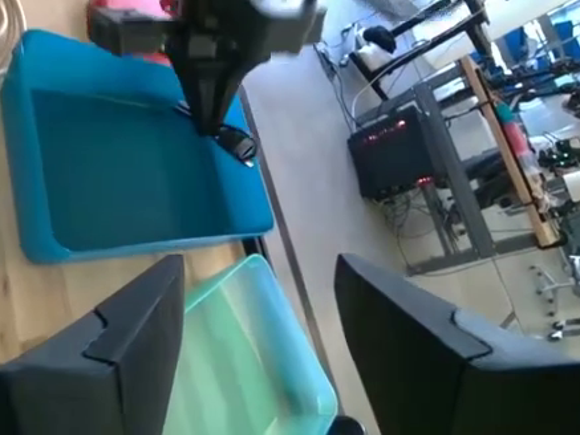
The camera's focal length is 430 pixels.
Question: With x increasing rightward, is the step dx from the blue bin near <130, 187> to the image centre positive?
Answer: yes

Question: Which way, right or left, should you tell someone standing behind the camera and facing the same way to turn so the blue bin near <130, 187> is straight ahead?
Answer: left

